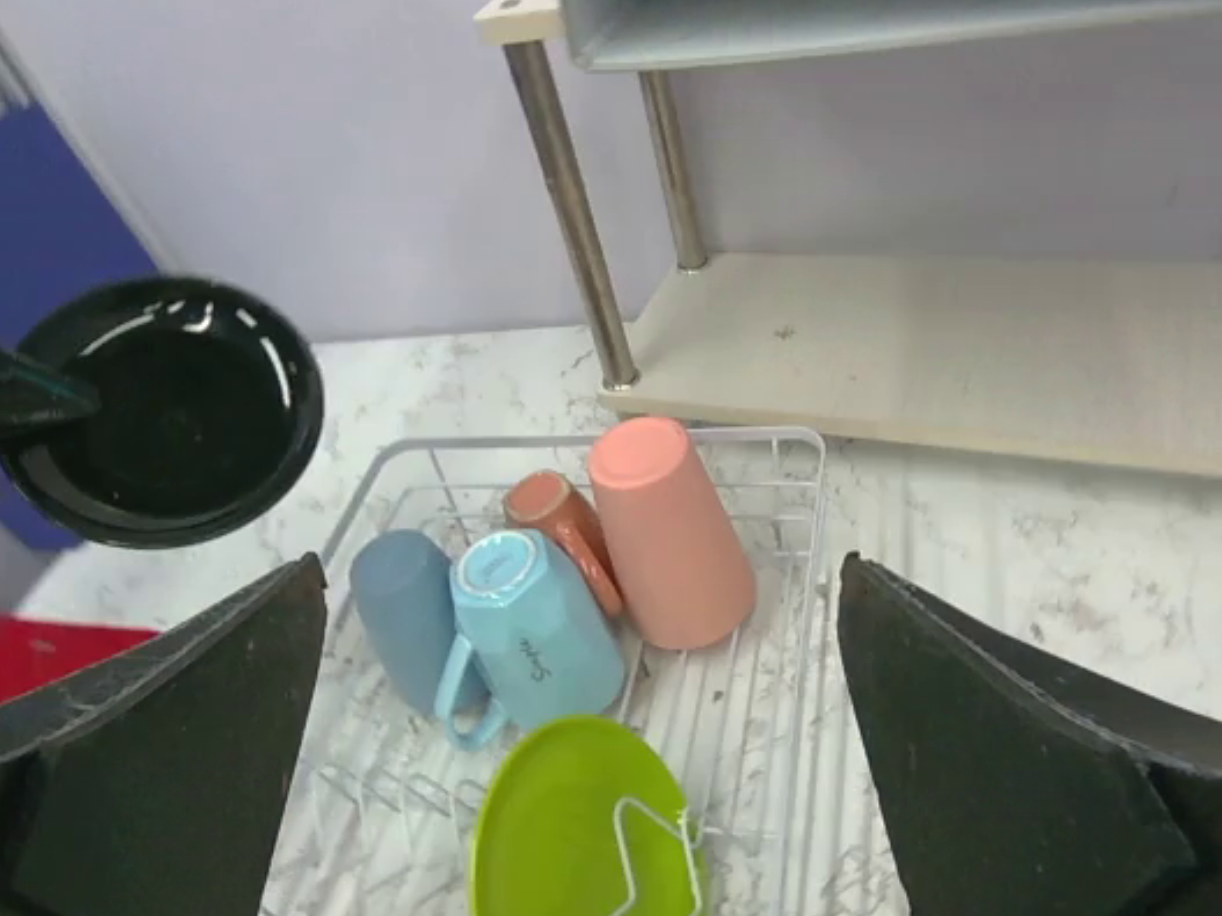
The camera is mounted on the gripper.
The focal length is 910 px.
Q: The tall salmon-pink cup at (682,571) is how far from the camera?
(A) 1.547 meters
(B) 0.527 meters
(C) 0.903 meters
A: B
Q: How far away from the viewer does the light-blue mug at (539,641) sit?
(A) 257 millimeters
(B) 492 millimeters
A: B
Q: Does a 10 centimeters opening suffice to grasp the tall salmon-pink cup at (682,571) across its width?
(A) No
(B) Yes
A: B
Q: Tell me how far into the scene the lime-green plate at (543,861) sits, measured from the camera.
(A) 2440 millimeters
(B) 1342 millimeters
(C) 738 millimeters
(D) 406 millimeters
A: D
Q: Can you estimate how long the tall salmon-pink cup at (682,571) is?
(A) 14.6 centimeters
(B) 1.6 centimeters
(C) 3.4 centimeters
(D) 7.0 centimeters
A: A
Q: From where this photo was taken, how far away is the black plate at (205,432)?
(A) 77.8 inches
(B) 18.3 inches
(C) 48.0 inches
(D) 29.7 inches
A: B
